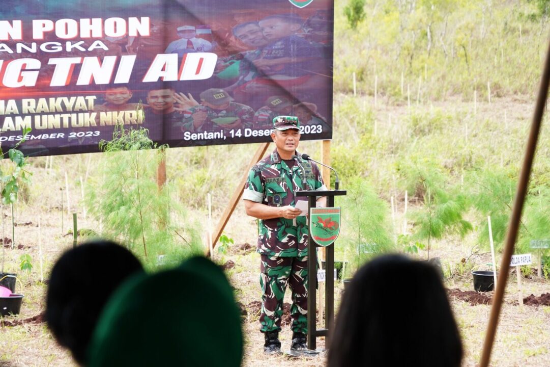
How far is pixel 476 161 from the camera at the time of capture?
941 inches

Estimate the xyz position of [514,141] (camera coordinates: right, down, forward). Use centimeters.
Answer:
(427, -74, 2503)

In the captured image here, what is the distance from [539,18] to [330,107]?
1973 centimetres

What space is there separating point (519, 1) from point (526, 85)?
4.32m

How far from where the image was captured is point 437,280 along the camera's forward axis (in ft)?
8.92

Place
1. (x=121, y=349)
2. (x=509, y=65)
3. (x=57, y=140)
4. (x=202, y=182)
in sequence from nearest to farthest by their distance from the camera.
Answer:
(x=121, y=349) → (x=57, y=140) → (x=202, y=182) → (x=509, y=65)

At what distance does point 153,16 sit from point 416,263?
34.0ft

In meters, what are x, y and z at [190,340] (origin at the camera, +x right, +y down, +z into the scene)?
(-0.14, 0.26, 2.33)

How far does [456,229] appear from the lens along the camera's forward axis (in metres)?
15.2

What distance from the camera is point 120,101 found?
12672 millimetres

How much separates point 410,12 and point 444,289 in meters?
31.7

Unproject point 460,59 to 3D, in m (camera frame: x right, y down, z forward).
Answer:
(4.17, -2.78, 31.56)

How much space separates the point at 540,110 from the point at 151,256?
8.99 metres

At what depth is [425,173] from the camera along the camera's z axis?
15.6 metres

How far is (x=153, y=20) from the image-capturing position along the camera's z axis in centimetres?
1284

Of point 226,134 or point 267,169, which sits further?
point 226,134

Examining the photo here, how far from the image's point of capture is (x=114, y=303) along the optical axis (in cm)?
235

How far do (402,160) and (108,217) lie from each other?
1115 cm

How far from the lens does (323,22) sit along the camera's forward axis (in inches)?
534

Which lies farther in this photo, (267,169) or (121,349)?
(267,169)

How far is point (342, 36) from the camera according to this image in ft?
111

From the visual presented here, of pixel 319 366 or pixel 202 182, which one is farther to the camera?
pixel 202 182

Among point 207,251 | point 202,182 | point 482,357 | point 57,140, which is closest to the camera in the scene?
point 482,357
